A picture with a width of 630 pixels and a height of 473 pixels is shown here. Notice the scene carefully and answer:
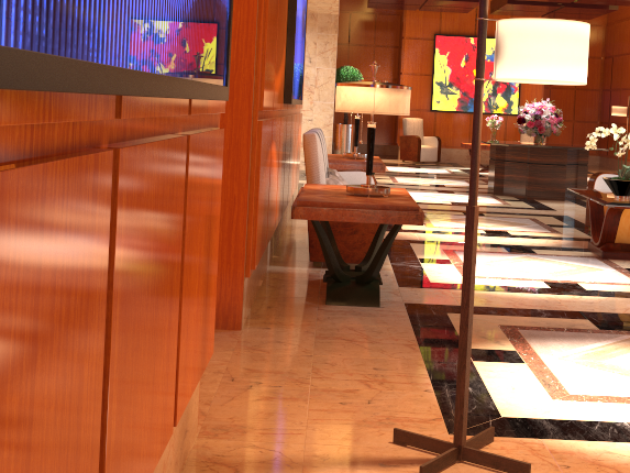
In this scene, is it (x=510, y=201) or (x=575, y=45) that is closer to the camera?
(x=575, y=45)

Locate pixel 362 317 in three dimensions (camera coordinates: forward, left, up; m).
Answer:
(5.34, -0.26, -0.43)

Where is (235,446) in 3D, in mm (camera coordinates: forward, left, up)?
(3306, 258, -682)

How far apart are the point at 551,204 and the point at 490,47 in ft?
31.1

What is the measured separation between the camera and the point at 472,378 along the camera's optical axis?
422cm

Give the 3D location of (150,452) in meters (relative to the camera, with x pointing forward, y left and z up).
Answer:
(2.21, 0.36, -0.47)

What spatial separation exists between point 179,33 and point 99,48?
25.2 inches

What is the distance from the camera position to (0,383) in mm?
1159

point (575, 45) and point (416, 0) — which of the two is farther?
point (416, 0)

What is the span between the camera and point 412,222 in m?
5.32

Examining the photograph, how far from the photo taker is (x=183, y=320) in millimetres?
2571

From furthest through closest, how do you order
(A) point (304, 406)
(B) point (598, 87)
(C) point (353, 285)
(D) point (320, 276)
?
(B) point (598, 87) > (D) point (320, 276) > (C) point (353, 285) > (A) point (304, 406)

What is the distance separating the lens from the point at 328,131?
17.0 metres

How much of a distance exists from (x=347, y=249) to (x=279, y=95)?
126 centimetres

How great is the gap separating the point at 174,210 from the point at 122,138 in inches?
20.6

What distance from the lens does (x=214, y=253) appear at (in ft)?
10.4

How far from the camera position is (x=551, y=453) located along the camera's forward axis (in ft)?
11.0

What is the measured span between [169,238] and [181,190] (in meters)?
0.18

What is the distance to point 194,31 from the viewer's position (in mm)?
2084

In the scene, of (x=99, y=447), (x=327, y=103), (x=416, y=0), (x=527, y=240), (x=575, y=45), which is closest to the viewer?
(x=99, y=447)

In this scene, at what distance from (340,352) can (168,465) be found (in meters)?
1.84

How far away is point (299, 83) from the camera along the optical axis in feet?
25.9

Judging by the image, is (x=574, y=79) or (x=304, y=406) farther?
(x=304, y=406)
